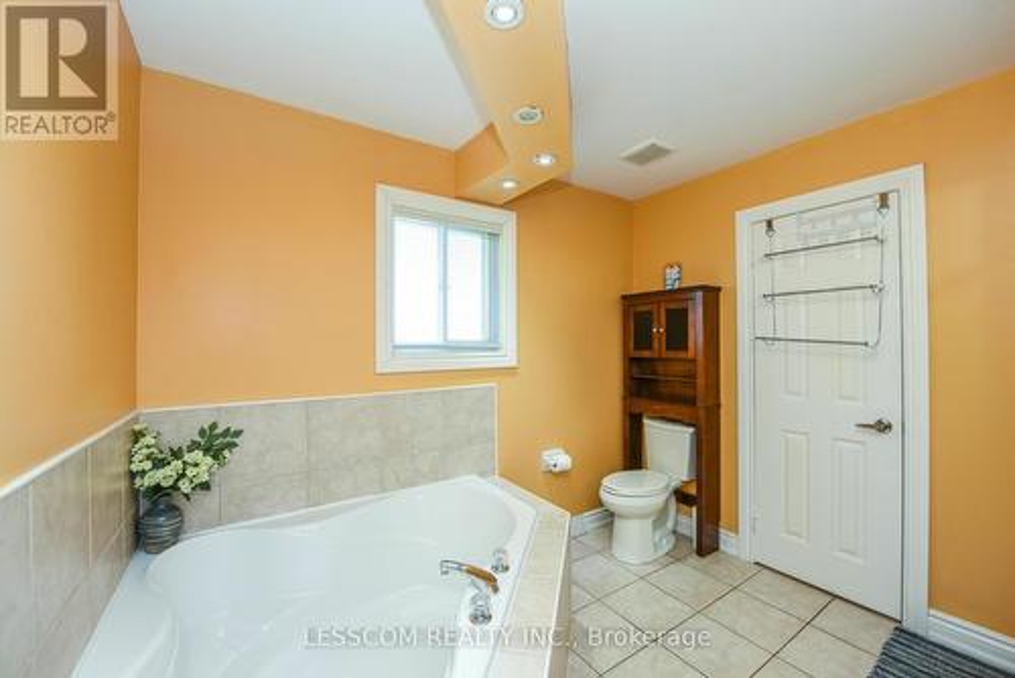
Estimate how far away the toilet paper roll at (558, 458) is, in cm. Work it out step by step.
Edge pixels: (540, 460), (572, 460)
Actual size ≈ 20.4 cm
Apparent size = 572 − 540 = 32 px
Focal length ≈ 410 px
Distance from the camera = focal length × actual size ÷ apparent size = 410 × 20.4 ÷ 32 = 261.4 cm
